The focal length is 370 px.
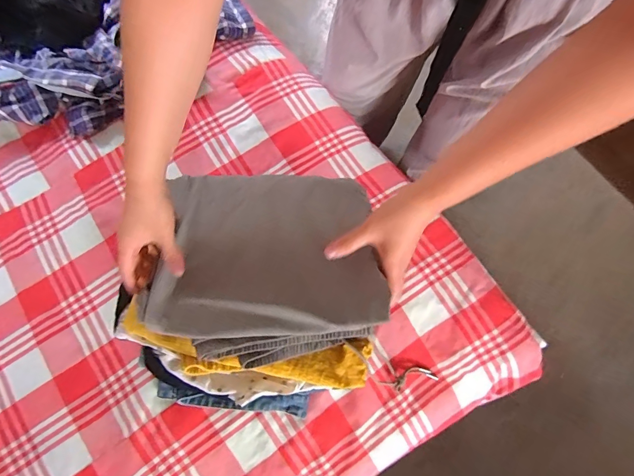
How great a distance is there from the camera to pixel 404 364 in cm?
57.1

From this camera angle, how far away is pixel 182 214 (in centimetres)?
47.7

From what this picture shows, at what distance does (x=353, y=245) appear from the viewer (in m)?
0.423

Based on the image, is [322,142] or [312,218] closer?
[312,218]

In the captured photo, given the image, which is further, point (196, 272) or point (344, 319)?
point (196, 272)

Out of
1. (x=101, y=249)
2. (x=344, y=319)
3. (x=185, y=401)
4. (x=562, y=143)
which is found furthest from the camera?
(x=101, y=249)

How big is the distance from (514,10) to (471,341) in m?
0.444

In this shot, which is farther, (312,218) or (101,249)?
(101,249)

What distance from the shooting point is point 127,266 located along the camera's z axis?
1.452 ft

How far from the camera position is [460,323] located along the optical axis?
592 millimetres

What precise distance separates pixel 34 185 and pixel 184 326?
0.435 meters

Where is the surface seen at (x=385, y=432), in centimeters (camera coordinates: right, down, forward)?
(10.2, 29.7, 56.2)

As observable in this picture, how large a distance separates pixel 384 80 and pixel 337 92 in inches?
3.85

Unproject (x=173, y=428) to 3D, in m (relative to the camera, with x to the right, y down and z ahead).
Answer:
(-0.205, 0.272, 0.506)

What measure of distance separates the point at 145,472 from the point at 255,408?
0.569 ft

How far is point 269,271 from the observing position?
1.495ft

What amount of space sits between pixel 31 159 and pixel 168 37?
474 millimetres

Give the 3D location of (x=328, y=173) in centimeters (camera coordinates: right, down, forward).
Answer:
(1.7, -10.9, 64.2)

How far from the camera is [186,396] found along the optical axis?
0.491 metres

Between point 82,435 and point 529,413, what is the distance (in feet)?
3.760

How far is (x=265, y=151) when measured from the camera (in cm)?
64.8

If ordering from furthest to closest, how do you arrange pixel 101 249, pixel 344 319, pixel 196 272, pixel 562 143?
pixel 101 249, pixel 196 272, pixel 344 319, pixel 562 143

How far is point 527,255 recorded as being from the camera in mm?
1189
